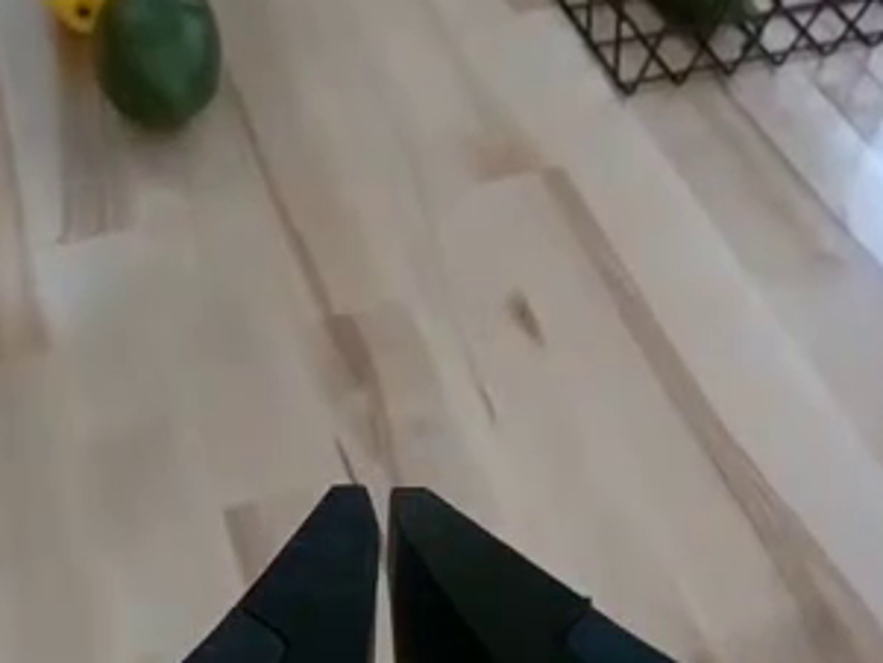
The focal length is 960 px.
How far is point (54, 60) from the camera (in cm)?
43.4
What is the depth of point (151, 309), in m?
0.36
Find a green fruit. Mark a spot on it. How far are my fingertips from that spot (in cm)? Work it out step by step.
Where the fingertips would meet: at (400, 539), depth ≈ 10.9 cm
Green fruit: at (154, 39), depth ≈ 37.9 cm
Forward = object depth − fingertip depth = 37.9 − 10.9 = 27.0 cm
Right of the fingertips ≈ -7.1 cm
Down from the fingertips ≈ -15.2 cm
Distance = √(forward² + right² + down²) = √(27.0² + (-7.1)² + (-15.2)²) = 31.8 cm
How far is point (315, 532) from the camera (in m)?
0.09
